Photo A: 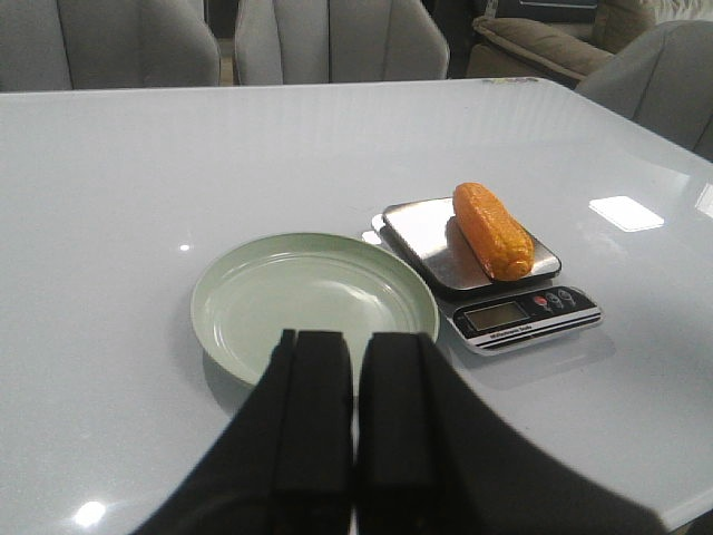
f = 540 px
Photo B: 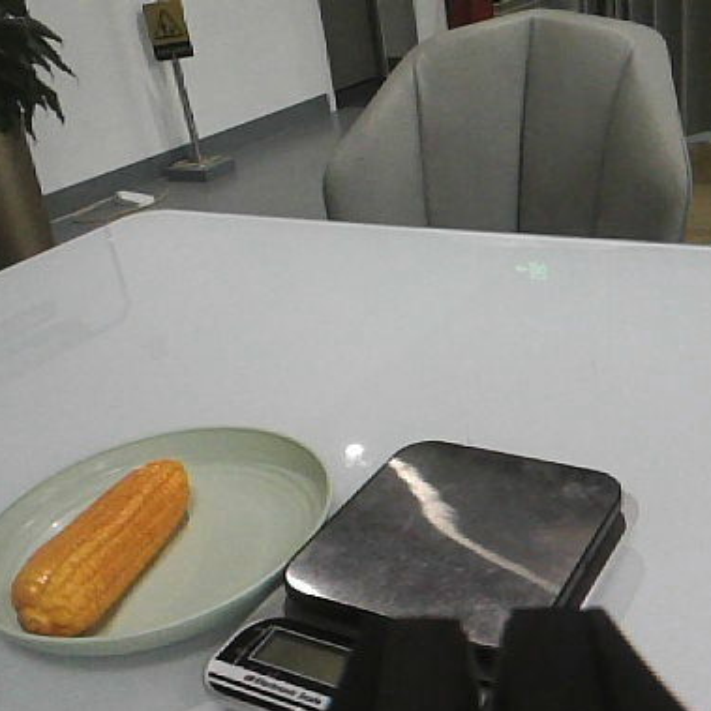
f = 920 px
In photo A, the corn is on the right.
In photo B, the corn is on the left.
